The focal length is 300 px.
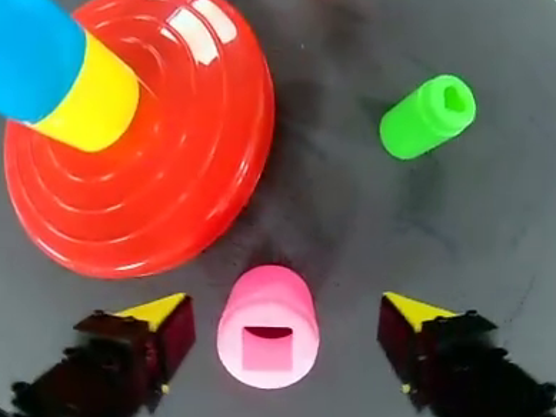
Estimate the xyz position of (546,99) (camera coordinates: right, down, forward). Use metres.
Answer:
(0.195, -0.077, 0.144)

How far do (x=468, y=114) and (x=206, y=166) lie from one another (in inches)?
4.24

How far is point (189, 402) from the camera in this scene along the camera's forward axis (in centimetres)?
14.4

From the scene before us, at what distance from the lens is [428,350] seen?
67 millimetres

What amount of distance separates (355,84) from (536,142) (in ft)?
0.440

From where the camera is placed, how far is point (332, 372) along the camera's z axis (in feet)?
0.469

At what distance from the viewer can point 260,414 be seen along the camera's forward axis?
14.3 centimetres

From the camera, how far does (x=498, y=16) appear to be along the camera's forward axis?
0.146 meters

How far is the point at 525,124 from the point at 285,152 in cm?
16.1

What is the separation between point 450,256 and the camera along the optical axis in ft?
0.470

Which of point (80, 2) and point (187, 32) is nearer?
point (187, 32)

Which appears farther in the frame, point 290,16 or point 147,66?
point 290,16

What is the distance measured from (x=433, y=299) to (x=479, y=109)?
0.378 feet

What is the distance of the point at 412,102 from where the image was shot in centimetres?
10.7

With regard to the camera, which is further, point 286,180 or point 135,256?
point 286,180

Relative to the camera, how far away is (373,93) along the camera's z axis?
146mm

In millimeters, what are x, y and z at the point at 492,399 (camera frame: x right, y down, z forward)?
(45, 43, 43)

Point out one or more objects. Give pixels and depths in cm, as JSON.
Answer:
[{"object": "dark counter", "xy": [542, 189], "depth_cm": 14.3}]
